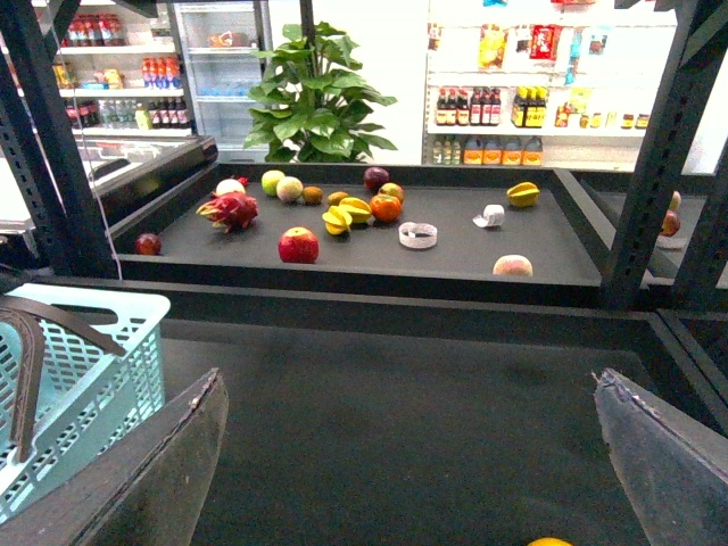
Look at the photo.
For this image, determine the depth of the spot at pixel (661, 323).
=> 0.748 m.
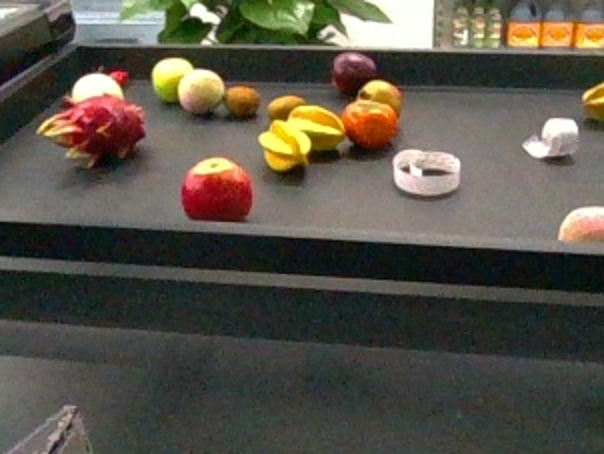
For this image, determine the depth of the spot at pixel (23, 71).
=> 1.445 m.
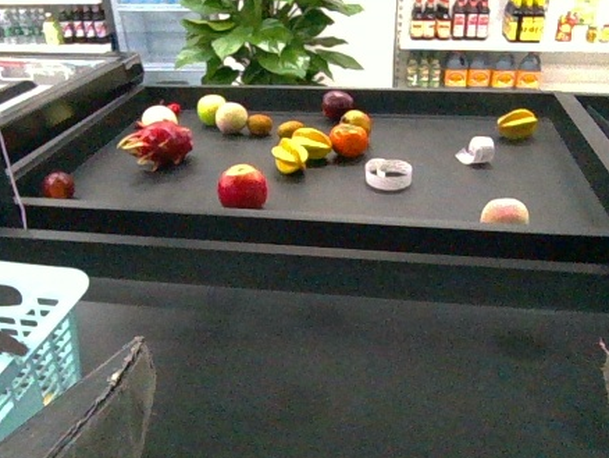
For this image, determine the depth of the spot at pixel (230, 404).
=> 0.661 m.
